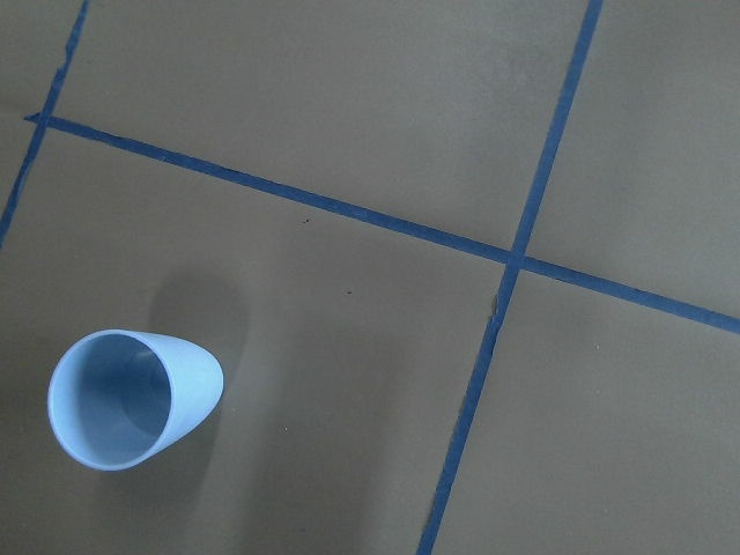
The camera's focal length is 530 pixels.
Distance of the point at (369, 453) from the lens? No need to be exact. approximately 39 cm
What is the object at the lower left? It is a pale blue cup.
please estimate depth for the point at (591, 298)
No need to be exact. approximately 38 cm
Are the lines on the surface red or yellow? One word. Blue
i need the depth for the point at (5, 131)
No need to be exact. approximately 45 cm
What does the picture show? A pale blue cup sits on a grey-brown surface marked with crossing lines of blue tape.
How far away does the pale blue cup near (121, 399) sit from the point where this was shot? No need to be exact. approximately 37 cm
